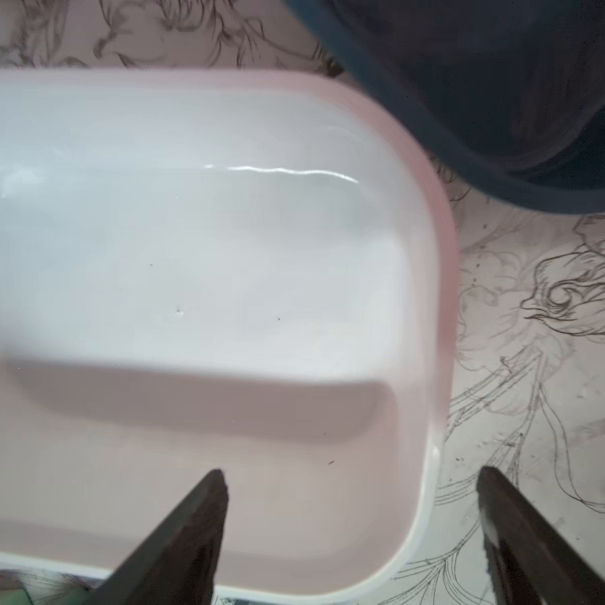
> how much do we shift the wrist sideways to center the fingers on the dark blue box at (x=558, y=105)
0.081 m right
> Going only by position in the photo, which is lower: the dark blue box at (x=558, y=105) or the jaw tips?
the jaw tips
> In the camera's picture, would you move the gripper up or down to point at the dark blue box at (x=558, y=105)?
up
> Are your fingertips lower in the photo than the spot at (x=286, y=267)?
yep
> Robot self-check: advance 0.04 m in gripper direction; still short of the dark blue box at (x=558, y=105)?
yep
